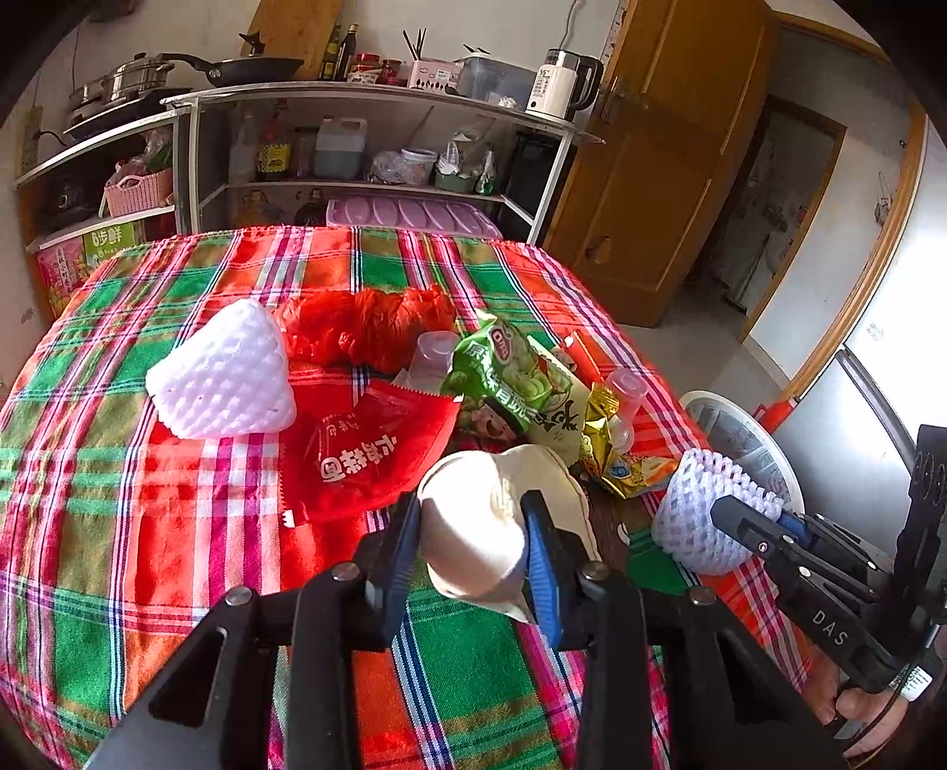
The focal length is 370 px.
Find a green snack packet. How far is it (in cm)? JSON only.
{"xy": [498, 375], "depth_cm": 16.8}
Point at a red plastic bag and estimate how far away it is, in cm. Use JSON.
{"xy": [350, 464], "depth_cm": 15.4}
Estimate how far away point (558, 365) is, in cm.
22.0
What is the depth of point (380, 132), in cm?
97.2
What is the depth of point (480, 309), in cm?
30.2
